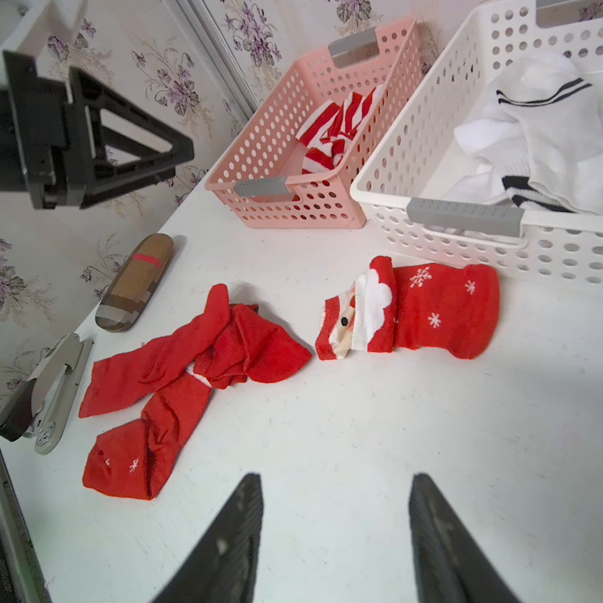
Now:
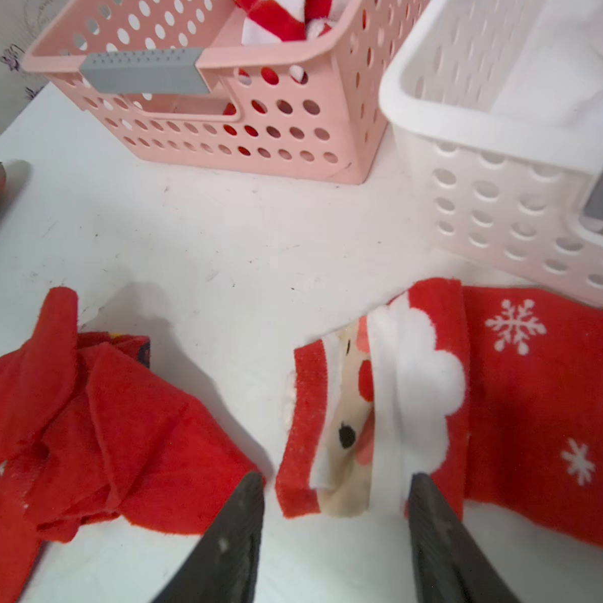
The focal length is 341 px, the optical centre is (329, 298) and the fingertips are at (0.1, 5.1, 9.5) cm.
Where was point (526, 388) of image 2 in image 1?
[419, 298]
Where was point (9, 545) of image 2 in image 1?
[193, 400]
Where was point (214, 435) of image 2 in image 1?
[288, 338]
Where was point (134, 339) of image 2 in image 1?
[251, 305]
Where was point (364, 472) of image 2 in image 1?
[350, 333]
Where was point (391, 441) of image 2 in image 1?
[361, 321]
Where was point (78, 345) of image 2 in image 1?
[229, 305]
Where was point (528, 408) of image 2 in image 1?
[419, 306]
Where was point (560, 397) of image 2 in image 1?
[431, 300]
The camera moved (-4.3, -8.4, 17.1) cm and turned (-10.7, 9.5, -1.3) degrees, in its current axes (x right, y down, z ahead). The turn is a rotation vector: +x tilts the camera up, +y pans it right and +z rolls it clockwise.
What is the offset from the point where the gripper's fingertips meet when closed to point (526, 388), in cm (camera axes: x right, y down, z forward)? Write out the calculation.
In image 1: (419, 298)
Lens distortion: small
Without the rotation = (419, 298) rotated by (10.7, -9.5, 1.3) degrees = (362, 236)
Disparity in x = 362 - 526 = -164 px
Pixels from centre = 362 - 329 = 33 px
Depth = (focal length * move right - pixels from centre * move ahead) / disparity = (341 * (-4.3) - 33 * 17.1) / (-164) = (-1466.3 - 564.3) / (-164) = -2030.6 / (-164) = 12.4 cm
Right of the camera ~ 7.2 cm
Down from the camera ~ 3.0 cm
Offset = (right, down, depth) - fingertips = (7.2, 3.0, 12.4) - (0.1, 5.1, 9.5) = (7.1, -2.1, 2.9) cm
Between the fingers? no
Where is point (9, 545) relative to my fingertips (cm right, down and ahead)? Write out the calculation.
In image 1: (193, 400)
Lens distortion: small
Without the rotation = (193, 400) rotated by (10.7, -9.5, 1.3) degrees = (127, 335)
Disparity in y = 335 - 545 = -210 px
Pixels from centre = 335 - 298 = 37 px
Depth = (focal length * move down - pixels from centre * move ahead) / disparity = (341 * (-8.4) - 37 * 17.1) / (-210) = (-2864.4 - 632.7) / (-210) = -3497.1 / (-210) = 16.7 cm
Right of the camera ~ -15.8 cm
Down from the camera ~ 11.4 cm
Offset = (right, down, depth) - fingertips = (-15.8, 11.4, 16.7) - (0.1, 5.1, 9.5) = (-15.9, 6.3, 7.2) cm
Between the fingers? no
